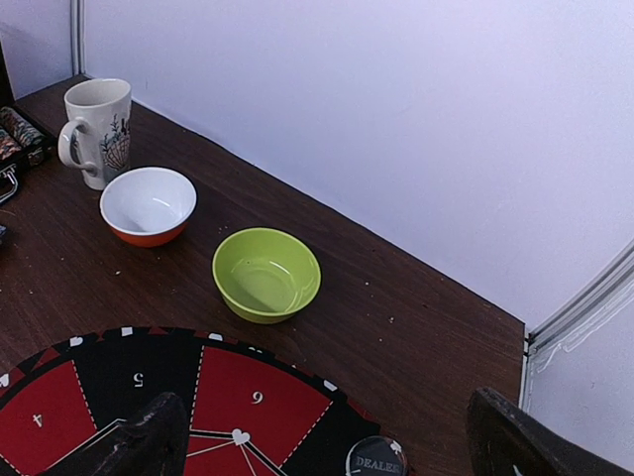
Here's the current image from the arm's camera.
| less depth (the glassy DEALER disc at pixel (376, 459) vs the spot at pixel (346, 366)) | The glassy DEALER disc at pixel (376, 459) |
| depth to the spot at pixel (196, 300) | 347mm |
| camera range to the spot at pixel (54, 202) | 367mm |
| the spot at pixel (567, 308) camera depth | 419mm |
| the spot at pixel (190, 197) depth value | 381mm |
